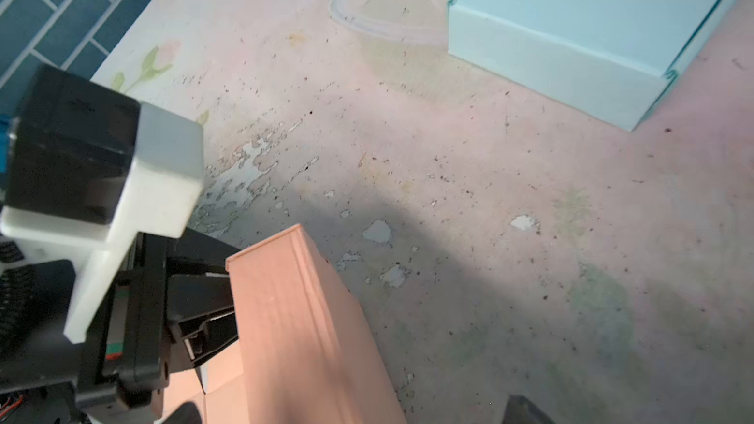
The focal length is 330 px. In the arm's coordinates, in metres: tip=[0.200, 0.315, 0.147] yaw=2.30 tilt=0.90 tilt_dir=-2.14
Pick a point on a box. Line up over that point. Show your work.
Box: pixel (587, 11)
Going straight down, the gripper lands at: (365, 409)
Error right in the picture ≈ 0.137 m
Error up in the picture ≈ 0.212 m
Picture right, in the arm's axes = (cos(yaw), sin(yaw)) = (cos(2.30), sin(2.30)) = (-0.666, 0.746)
Picture up, in the arm's axes = (-sin(yaw), cos(yaw)) = (-0.746, -0.666)
Move = error right × picture right + error up × picture up = 0.137 × (-0.666, 0.746) + 0.212 × (-0.746, -0.666) = (-0.249, -0.039) m
New position = tip + move = (0.200, 0.315) + (-0.249, -0.039) = (-0.049, 0.276) m
Distance to move = √((-0.249)² + (-0.039)²) = 0.252 m
Lined up before moving (within 0.02 m)? 0.252 ≥ 0.02, so no
